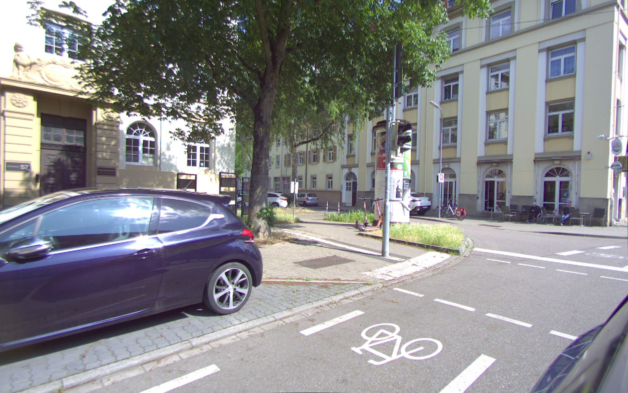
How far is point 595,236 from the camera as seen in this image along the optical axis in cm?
1384

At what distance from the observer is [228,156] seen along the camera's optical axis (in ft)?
69.4

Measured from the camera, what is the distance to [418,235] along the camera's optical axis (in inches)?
388

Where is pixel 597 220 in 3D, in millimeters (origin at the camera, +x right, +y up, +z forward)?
(16336, -1518, 18460)

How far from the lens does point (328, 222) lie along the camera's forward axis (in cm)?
1507

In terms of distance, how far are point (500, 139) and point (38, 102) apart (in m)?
26.9

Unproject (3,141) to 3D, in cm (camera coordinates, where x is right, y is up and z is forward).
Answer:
(-1299, 209, 1376)

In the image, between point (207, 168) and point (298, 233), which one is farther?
point (207, 168)

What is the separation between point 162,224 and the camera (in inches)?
134

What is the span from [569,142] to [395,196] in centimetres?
1462

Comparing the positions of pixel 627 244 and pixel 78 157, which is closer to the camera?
pixel 627 244

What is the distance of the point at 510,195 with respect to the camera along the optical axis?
2208 centimetres

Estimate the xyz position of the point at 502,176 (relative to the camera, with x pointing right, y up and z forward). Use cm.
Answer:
(1349, 112, 2270)

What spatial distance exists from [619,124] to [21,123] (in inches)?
1264

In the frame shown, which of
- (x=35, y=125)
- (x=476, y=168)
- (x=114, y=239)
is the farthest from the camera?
(x=476, y=168)

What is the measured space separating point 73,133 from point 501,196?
28.1m

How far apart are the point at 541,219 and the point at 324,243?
18064mm

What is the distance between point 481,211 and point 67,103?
25.8 metres

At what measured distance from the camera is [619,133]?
18991mm

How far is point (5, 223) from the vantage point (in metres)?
2.63

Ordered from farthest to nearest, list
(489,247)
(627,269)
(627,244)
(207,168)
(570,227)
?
(207,168) → (570,227) → (627,244) → (489,247) → (627,269)

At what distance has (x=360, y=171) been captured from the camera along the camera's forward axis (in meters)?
32.8

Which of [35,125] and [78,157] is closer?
[35,125]
